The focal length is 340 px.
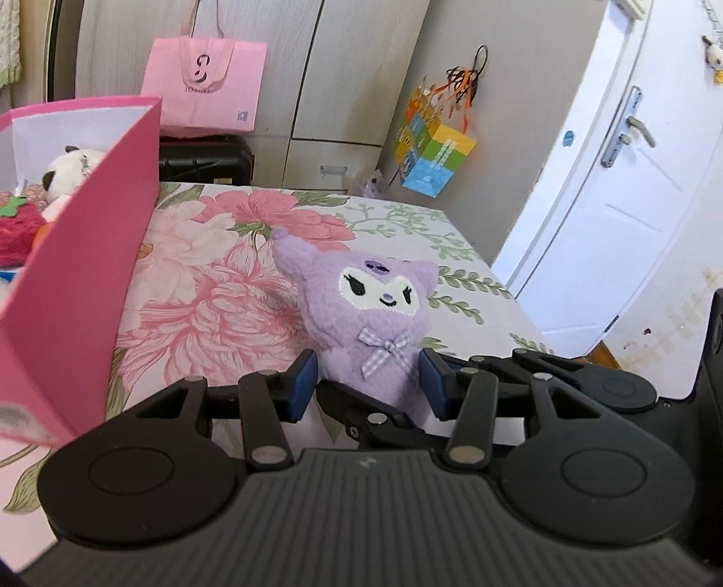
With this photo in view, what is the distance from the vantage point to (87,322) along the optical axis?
128 millimetres

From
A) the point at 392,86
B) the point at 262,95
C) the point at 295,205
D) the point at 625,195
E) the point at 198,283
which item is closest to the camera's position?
the point at 198,283

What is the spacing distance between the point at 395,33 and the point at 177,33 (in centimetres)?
66.0

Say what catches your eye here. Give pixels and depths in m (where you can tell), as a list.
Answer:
- red plush (18, 226)
- panda plush (68, 167)
- purple plush toy (366, 316): 0.156 m
- open pink box (82, 271): 0.120 m
- white door (624, 203): 0.715 m
- floral bedsheet (217, 289): 0.240 m

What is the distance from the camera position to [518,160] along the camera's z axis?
0.643m

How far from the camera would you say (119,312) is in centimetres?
18.4

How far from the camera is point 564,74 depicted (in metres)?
0.497

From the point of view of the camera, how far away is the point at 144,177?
9.29 inches

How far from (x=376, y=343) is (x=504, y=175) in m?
0.664

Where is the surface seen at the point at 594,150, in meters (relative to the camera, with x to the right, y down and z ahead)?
(0.506, -0.282, 0.577)

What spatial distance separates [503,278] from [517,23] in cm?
65.0

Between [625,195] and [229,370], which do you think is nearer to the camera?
[229,370]

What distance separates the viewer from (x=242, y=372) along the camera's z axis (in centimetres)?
19.4

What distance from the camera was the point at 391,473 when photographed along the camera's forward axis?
0.175 feet

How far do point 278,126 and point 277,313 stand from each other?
889 mm

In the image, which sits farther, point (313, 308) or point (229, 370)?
point (229, 370)

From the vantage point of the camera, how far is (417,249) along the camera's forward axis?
0.368 metres

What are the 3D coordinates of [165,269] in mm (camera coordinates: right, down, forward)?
(-161, -7, 238)
